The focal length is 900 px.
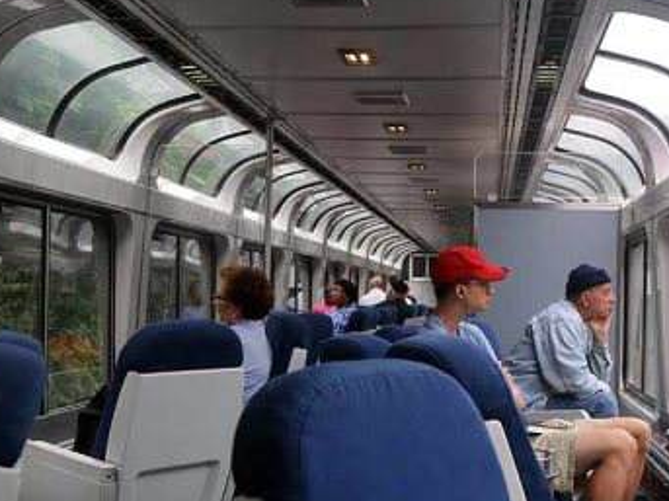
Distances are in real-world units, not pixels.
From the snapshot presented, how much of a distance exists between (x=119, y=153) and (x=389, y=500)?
7325 mm

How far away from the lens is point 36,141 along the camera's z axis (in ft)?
21.8

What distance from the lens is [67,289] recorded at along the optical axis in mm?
7343

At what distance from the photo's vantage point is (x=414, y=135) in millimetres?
9101

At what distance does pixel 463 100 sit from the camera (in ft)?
24.2

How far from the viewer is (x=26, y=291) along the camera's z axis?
670 centimetres

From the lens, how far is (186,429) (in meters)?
4.14

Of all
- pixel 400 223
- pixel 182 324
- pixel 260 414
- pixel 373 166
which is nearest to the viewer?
pixel 260 414

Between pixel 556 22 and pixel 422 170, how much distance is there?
6335mm

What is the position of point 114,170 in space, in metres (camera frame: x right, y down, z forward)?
(-1.91, -0.69, 7.93)

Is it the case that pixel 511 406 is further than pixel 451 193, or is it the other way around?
pixel 451 193

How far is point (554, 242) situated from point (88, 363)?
417cm

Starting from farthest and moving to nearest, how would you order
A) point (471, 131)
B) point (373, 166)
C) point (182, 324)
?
1. point (373, 166)
2. point (471, 131)
3. point (182, 324)

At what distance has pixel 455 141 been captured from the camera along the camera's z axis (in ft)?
30.7

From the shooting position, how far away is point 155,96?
7.91 m

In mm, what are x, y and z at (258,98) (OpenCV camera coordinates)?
(-628, -1268, 7556)

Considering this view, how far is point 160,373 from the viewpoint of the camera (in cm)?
400

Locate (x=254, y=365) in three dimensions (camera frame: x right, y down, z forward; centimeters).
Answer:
(-48, 70, 543)

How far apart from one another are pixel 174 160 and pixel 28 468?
19.9 ft

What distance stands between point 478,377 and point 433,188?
36.7 ft

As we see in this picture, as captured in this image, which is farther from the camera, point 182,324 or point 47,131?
point 47,131

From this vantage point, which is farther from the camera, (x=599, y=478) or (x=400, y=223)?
(x=400, y=223)

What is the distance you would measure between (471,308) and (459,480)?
322 cm
